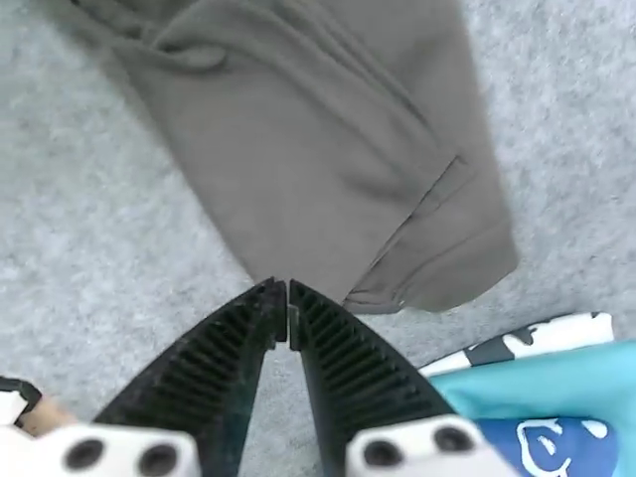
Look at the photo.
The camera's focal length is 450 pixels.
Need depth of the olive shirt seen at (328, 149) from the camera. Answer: Its depth is about 19.3 cm.
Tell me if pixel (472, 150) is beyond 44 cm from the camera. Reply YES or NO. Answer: NO
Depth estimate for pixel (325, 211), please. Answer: 20.5 cm, roughly.
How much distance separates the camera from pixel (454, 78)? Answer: That's 18.3 cm.
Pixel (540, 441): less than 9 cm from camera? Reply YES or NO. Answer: NO
